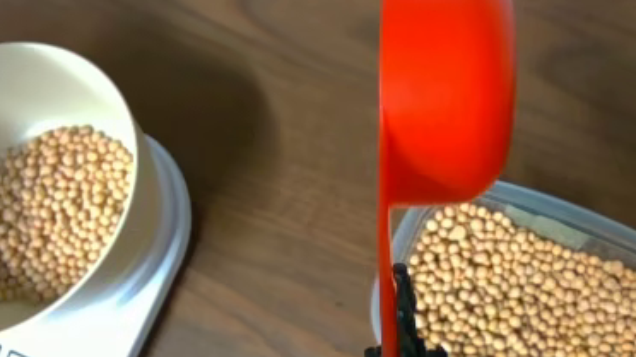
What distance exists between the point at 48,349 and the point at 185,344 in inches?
3.23

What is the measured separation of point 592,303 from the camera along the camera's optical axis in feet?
0.957

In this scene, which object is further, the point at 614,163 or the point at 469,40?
the point at 614,163

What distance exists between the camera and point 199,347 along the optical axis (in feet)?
1.203

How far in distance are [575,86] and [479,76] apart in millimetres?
317

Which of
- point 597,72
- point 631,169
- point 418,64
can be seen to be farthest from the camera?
point 597,72

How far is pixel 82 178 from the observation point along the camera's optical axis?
0.369 m

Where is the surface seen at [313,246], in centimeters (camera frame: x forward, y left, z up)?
(37.5, 0.2, -4.6)

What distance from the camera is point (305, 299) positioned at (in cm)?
36.4

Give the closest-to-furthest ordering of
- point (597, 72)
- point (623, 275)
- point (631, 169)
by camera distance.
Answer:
point (623, 275) → point (631, 169) → point (597, 72)

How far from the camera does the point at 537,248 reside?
302 millimetres

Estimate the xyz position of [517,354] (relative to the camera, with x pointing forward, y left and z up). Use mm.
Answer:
(290, -110, -97)

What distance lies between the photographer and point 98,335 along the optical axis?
1.177 feet

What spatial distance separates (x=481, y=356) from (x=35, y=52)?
0.998ft

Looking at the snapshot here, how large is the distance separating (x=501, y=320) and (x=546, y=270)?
3.9 cm

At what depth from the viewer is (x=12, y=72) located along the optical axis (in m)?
0.356

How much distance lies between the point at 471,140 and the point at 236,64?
348 mm

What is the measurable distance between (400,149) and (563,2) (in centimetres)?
36.3

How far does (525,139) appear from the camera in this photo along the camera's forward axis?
0.374 m

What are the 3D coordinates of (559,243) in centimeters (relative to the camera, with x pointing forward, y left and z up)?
(30.0, -13.8, -3.7)

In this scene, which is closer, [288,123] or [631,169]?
[631,169]

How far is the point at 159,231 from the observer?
0.357 meters

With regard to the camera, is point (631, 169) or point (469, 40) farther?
point (631, 169)
